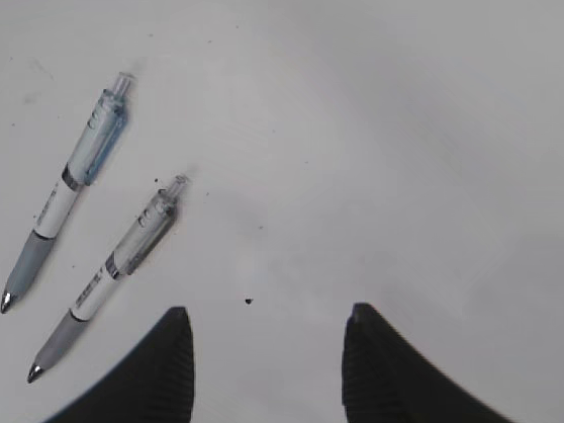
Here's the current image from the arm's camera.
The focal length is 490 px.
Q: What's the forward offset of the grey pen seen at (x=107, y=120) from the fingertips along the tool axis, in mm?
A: 149 mm or so.
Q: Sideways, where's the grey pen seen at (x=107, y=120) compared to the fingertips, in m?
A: I'd say 0.076 m to the left.
